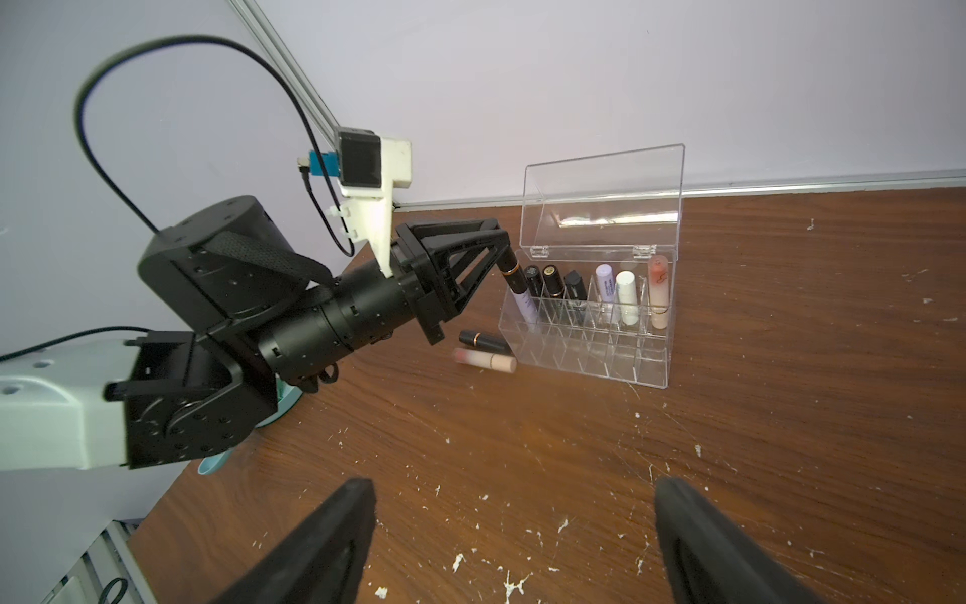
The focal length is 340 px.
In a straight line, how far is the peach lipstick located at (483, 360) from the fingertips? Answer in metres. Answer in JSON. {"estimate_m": 0.355}
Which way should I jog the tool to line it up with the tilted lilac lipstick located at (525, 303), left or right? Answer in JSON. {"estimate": "right"}
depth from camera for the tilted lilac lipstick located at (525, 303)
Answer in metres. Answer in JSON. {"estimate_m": 0.407}
